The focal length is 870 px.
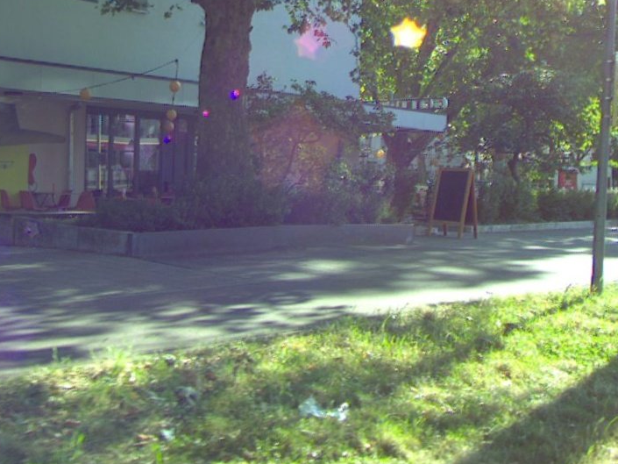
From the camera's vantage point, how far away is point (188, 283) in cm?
876

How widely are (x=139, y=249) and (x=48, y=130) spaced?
8.25 metres

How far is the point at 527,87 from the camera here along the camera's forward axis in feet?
74.9

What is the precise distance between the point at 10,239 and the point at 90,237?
5.96ft

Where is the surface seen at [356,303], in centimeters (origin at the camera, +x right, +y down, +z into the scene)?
(35, 56, 746)

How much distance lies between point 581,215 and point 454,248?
39.7 feet

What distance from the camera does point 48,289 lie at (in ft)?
25.3

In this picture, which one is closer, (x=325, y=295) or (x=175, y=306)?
(x=175, y=306)

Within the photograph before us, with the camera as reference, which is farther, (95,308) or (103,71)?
(103,71)

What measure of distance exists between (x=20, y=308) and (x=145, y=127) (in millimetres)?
15278

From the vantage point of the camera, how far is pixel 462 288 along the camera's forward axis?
1010 centimetres

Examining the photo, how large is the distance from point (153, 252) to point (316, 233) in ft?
11.7

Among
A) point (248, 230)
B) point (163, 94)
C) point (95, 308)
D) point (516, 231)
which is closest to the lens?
point (95, 308)

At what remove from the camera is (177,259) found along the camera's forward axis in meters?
10.6

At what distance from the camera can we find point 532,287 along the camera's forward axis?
33.3 ft

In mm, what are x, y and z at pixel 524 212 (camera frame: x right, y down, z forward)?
(5163, -504, 23721)

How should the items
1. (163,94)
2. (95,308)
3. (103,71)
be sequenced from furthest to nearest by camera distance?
(163,94) > (103,71) > (95,308)

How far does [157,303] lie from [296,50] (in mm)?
18434

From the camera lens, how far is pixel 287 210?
13.5 m

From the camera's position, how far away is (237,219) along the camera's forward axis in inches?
504

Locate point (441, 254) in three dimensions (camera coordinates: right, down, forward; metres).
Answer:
(1.82, 0.30, 13.55)

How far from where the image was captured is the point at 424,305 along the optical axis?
8372mm

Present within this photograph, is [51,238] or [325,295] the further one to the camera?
[51,238]
